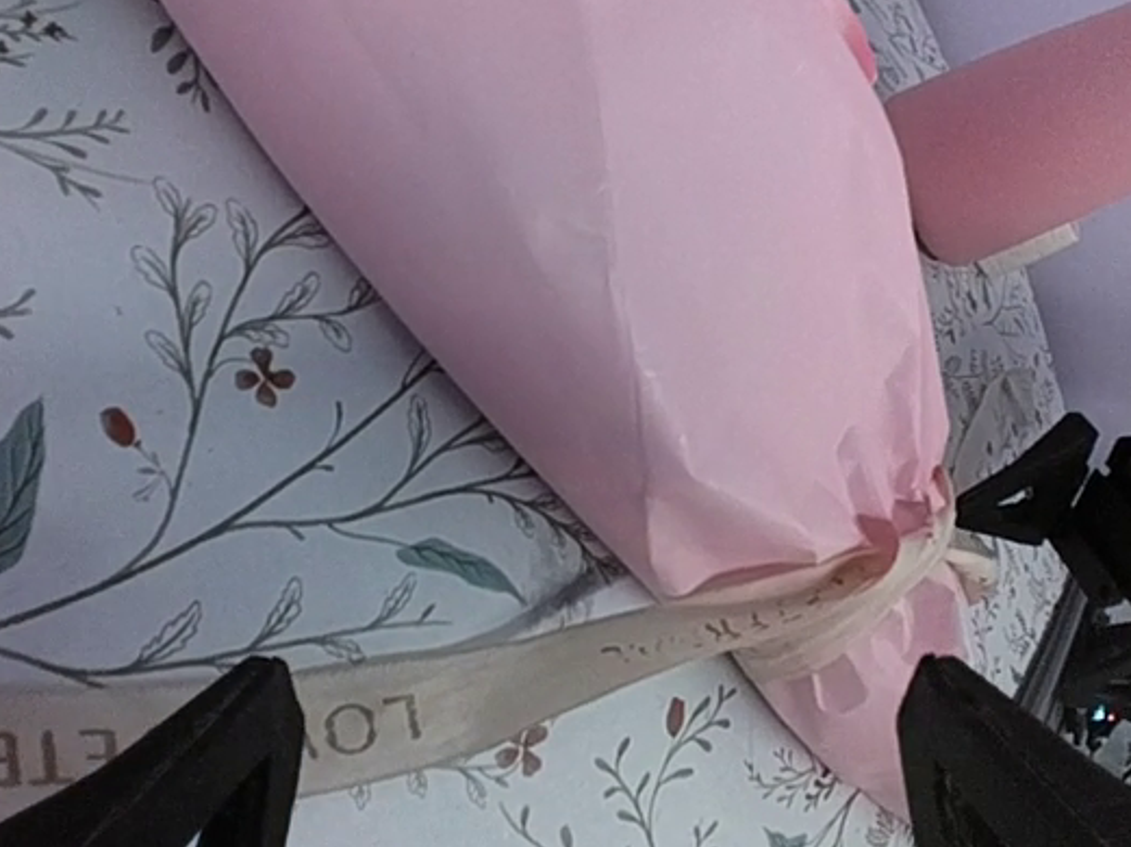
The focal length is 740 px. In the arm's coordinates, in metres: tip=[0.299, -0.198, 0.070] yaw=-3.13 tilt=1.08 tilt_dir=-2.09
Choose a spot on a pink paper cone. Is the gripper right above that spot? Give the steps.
Pink paper cone: pixel (1027, 137)
Going straight down, the gripper lands at: (384, 679)
Offset right in the image ≈ 0.300 m
Offset up in the image ≈ 0.258 m
Image right, in the arm's axes = (cos(yaw), sin(yaw)) = (cos(-3.13), sin(-3.13)) = (-1.000, -0.012)
Image up, in the arm's axes = (-sin(yaw), cos(yaw)) = (0.012, -1.000)
Move = offset right * image right + offset up * image up = 0.300 * (-1.000, -0.012) + 0.258 * (0.012, -1.000) = (-0.297, -0.262) m
Target = tip + move = (0.299, -0.198) + (-0.297, -0.262) = (0.002, -0.460) m
Distance to move = sqrt((-0.297)^2 + (-0.262)^2) = 0.396 m
Lined up (within 0.02 m)? 0.396 >= 0.02, so no
